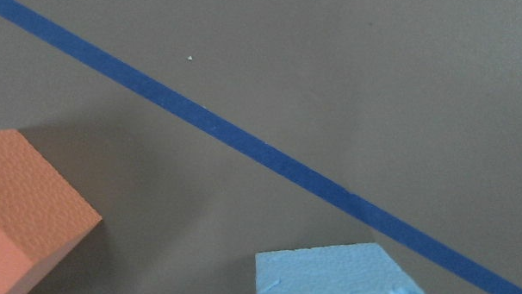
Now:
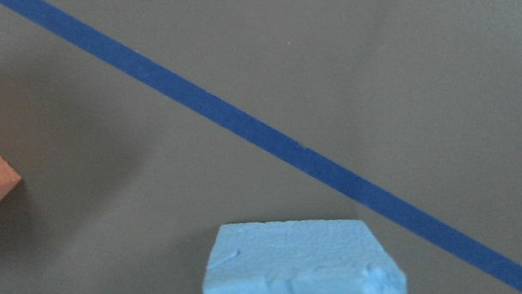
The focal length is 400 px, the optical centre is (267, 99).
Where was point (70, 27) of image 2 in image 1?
[146, 85]
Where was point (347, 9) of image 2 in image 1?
[386, 72]
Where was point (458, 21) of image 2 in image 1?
[481, 83]
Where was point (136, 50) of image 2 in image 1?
[204, 106]
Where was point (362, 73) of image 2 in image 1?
[399, 128]
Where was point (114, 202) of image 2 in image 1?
[182, 238]
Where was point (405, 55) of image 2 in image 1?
[436, 113]
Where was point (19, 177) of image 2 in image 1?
[100, 216]
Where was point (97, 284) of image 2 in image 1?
out of view
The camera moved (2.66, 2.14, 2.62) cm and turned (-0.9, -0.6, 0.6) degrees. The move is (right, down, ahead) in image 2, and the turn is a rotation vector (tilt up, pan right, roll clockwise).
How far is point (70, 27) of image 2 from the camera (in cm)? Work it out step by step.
Same point in image 1: (146, 85)
Lens distortion: small
With the camera's turn undone = (146, 85) rotated by (0.9, 0.6, -0.6) degrees = (150, 80)
Shift in x = 150 - 70 = 80 px
Pixels from centre = 150 - 267 = -117 px
Depth = (focal length × move right - pixels from centre × move ahead) / shift = (400 × 2.66 - (-117) × 2.62) / 80 = (1064 - (-306.54)) / 80 = 1370.54 / 80 = 17.1 cm
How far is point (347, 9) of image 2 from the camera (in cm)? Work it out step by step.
Same point in image 1: (386, 72)
Lens distortion: small
With the camera's turn undone = (386, 72) rotated by (0.9, 0.6, -0.6) degrees = (390, 64)
Shift in y = 64 - 9 = 55 px
Pixels from centre = 64 - 99 = -35 px
Depth = (focal length × move down - pixels from centre × move ahead) / shift = (400 × 2.14 - (-35) × 2.62) / 55 = (856 - (-91.7)) / 55 = 947.7 / 55 = 17.2 cm
